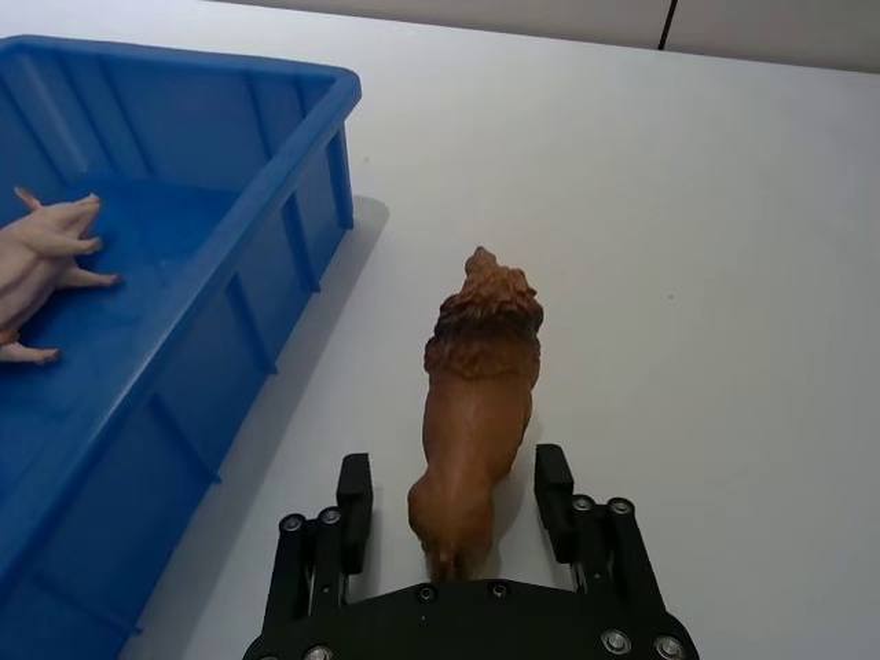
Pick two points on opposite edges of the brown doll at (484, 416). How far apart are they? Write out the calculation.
Physical size ≈ 3.0 cm
Edge pixels: (424, 409), (529, 422)
Apparent size = √((529 - 424)² + (422 - 409)²) = 106 px
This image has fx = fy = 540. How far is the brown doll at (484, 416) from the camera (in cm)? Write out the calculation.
Distance from the camera = focal length · physical size / apparent size = 540 · 3.0 / 106 = 15.3 cm
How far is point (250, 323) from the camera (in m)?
0.184
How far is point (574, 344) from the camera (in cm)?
22.5
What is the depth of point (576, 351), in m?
0.223
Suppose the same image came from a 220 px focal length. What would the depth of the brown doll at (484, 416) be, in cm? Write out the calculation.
Distance from the camera = focal length · physical size / apparent size = 220 · 3.0 / 106 = 6.2 cm
